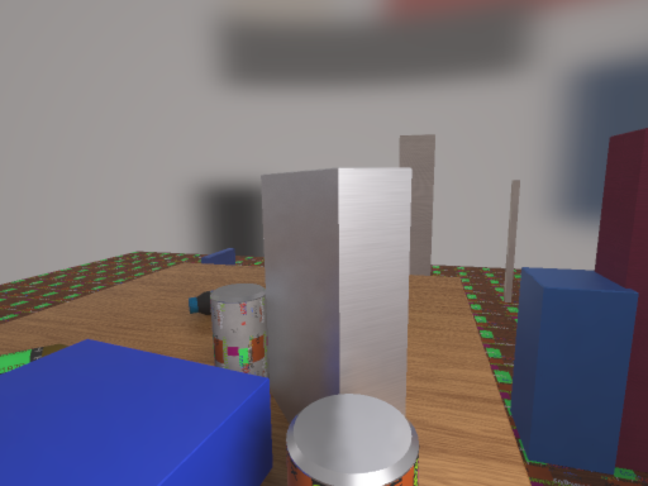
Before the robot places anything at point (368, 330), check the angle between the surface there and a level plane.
90°
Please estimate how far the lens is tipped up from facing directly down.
80°
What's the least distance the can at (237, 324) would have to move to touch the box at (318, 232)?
5 mm
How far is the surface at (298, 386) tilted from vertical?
0°
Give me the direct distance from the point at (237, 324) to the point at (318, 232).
191 mm
